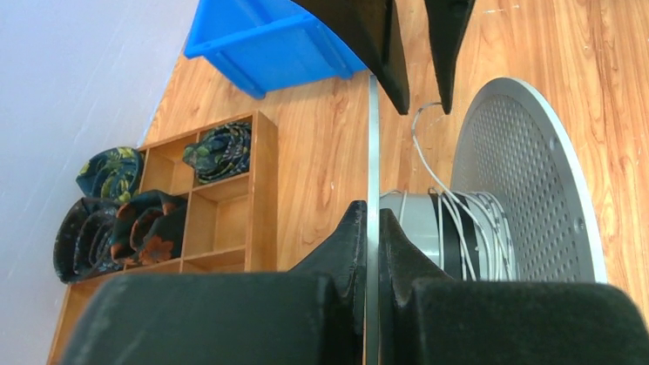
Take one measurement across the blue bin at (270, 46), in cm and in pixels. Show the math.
Actual size ≈ 18.7 cm
Opposite edges: (199, 4), (324, 79)
Apparent size = sqrt((324 - 199)^2 + (79 - 4)^2) = 146 px
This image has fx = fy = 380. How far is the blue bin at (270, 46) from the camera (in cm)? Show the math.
Depth = focal length * actual size / apparent size = 380 * 18.7 / 146 = 48.7 cm
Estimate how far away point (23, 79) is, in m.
0.455
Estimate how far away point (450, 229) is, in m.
0.167
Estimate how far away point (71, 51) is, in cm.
50.4
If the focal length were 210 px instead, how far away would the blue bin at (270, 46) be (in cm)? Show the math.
Depth = focal length * actual size / apparent size = 210 * 18.7 / 146 = 26.9 cm
